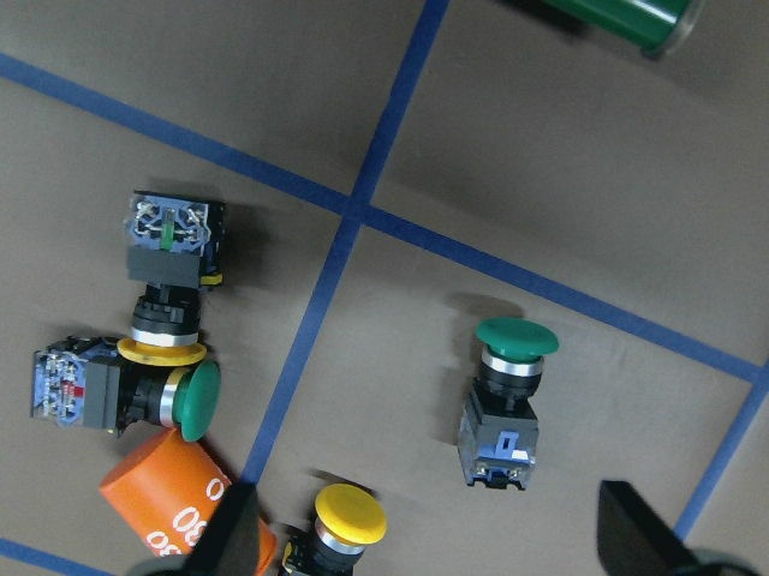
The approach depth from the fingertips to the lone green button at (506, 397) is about 10.0 cm.
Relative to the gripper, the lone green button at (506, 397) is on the right.
